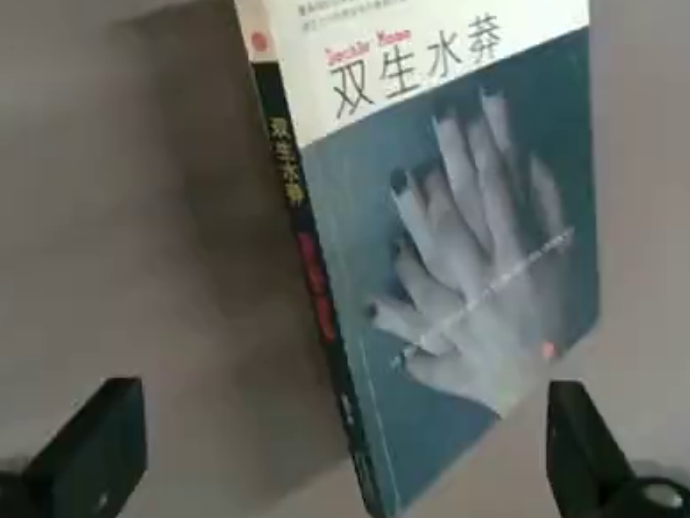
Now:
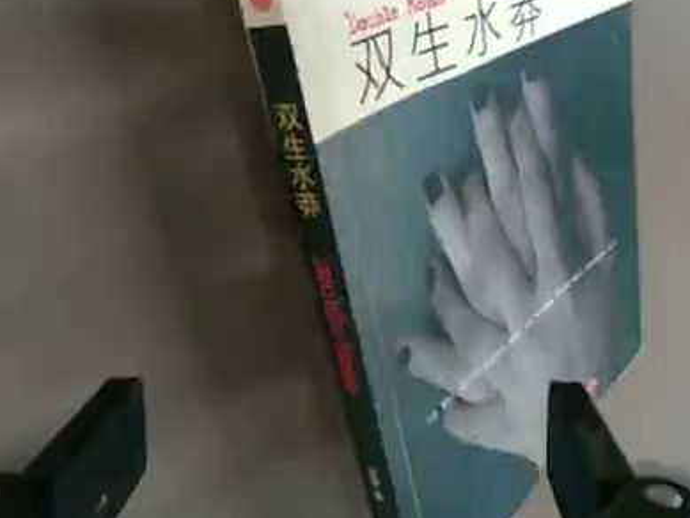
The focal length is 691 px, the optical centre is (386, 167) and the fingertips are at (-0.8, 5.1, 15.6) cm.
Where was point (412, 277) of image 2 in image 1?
[379, 250]
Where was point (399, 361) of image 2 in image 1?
[368, 314]
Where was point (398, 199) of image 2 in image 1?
[368, 191]
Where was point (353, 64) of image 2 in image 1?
[332, 88]
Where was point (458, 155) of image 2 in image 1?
[421, 156]
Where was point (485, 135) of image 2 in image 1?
[446, 140]
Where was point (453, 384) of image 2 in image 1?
[415, 337]
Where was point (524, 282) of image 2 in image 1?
[481, 260]
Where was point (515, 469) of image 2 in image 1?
[472, 410]
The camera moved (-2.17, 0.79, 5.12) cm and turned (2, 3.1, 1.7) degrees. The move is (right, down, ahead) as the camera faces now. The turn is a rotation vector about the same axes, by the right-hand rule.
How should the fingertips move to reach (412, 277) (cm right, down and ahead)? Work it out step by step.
Same point in image 1: (379, 250)
Lens distortion: small
Corrected for the turn = (379, 250) rotated by (-2, -3.1, -1.7) degrees = (344, 275)
Disparity in x = 344 - 412 = -68 px
Pixels from centre = 344 - 386 = -42 px
Depth = (focal length × move right - pixels from centre × move ahead) / disparity = (691 × (-2.17) - (-42) × 5.12) / (-68) = (-1499.47 - (-215.04)) / (-68) = -1284.43 / (-68) = 18.9 cm
Right of the camera = (x - centre x) × depth / focal length = (412 - 386) × 18.9 / 691 = 0.7 cm
Down from the camera = (y - centre y) × depth / focal length = (277 - 167) × 18.9 / 691 = 3.0 cm
Offset = (right, down, depth) - fingertips = (0.7, 3.0, 18.9) - (-0.8, 5.1, 15.6) = (1.5, -2.1, 3.3) cm
Between the fingers? no
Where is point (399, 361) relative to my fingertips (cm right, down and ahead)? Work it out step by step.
Same point in image 1: (368, 314)
Lens distortion: small
Corrected for the turn = (368, 314) rotated by (-2, -3.1, -1.7) degrees = (335, 341)
Disparity in x = 335 - 399 = -64 px
Pixels from centre = 335 - 386 = -51 px
Depth = (focal length × move right - pixels from centre × move ahead) / disparity = (691 × (-2.17) - (-51) × 5.12) / (-64) = (-1499.47 - (-261.12)) / (-64) = -1238.35 / (-64) = 19.3 cm
Right of the camera = (x - centre x) × depth / focal length = (399 - 386) × 19.3 / 691 = 0.4 cm
Down from the camera = (y - centre y) × depth / focal length = (361 - 167) × 19.3 / 691 = 5.4 cm
Offset = (right, down, depth) - fingertips = (0.4, 5.4, 19.3) - (-0.8, 5.1, 15.6) = (1.2, 0.3, 3.7) cm
Between the fingers? no
